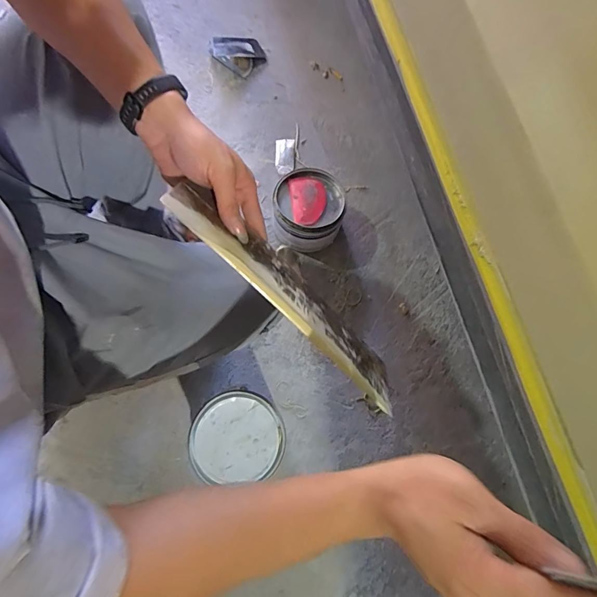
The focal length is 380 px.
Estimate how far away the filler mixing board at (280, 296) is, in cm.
40.7
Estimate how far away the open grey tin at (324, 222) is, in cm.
82.4
